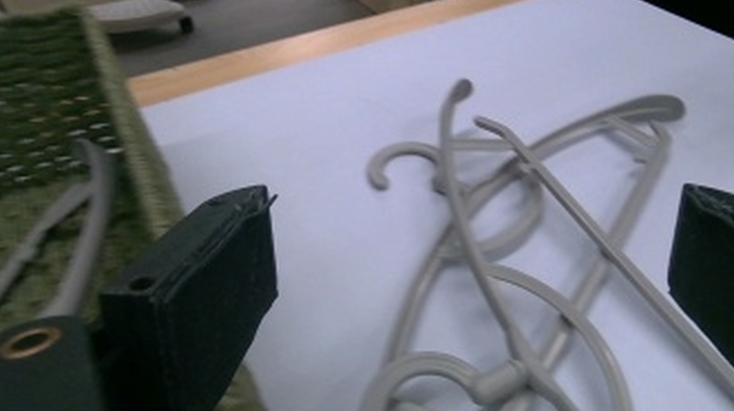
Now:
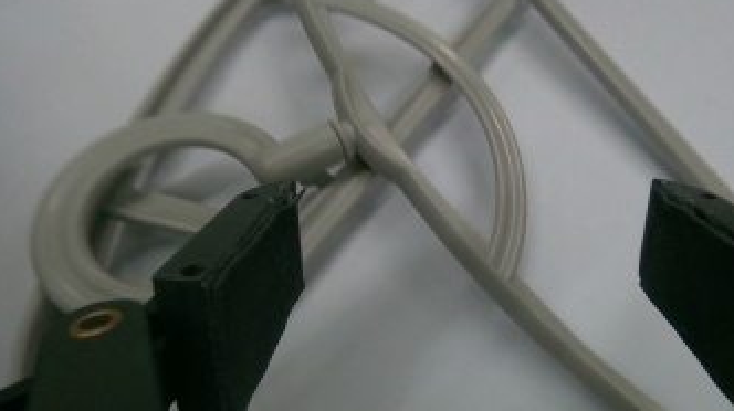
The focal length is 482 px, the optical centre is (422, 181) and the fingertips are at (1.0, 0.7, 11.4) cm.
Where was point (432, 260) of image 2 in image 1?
out of view
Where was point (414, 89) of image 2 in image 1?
[550, 332]
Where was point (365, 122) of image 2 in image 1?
[530, 360]
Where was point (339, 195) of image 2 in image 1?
[516, 408]
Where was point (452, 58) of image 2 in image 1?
[574, 312]
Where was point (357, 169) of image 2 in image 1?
[524, 390]
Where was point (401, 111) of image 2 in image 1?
[545, 349]
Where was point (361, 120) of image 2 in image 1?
[527, 359]
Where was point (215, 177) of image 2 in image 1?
[429, 389]
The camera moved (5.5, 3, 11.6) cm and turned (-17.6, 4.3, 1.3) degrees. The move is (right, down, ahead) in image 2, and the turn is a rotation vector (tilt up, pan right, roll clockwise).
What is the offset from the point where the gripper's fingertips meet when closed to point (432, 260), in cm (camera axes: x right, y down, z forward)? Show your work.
Same point in image 1: out of view, so can't triangulate
Depth ~ 15.2 cm
Right of the camera = (x - centre x) * depth / focal length = (432 - 422) * 15.2 / 482 = 0.3 cm
Down from the camera = (y - centre y) * depth / focal length = (260 - 181) * 15.2 / 482 = 2.5 cm
Offset = (right, down, depth) - fingertips = (0.3, 2.5, 15.2) - (1.0, 0.7, 11.4) = (-0.7, 1.8, 3.8) cm
Would closing now pinch that exact spot? no
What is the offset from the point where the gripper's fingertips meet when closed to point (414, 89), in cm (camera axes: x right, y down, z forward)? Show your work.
Same point in image 1: (550, 332)
Lens distortion: small
With the camera's turn undone = (550, 332) rotated by (17.6, -4.3, -1.3) degrees = (508, 176)
Parallax in x = 508 - 414 = 94 px
Pixels from centre = 508 - 422 = 86 px
Depth = (focal length * move right - pixels from centre * move ahead) / parallax = (482 * 5.5 - 86 * 11.6) / 94 = (2651 - 997.6) / 94 = 1653.4 / 94 = 17.6 cm
Right of the camera = (x - centre x) * depth / focal length = (414 - 422) * 17.6 / 482 = -0.3 cm
Down from the camera = (y - centre y) * depth / focal length = (89 - 181) * 17.6 / 482 = -3.4 cm
Offset = (right, down, depth) - fingertips = (-0.3, -3.4, 17.6) - (1.0, 0.7, 11.4) = (-1.3, -4.1, 6.2) cm
Would closing now pinch that exact spot? no
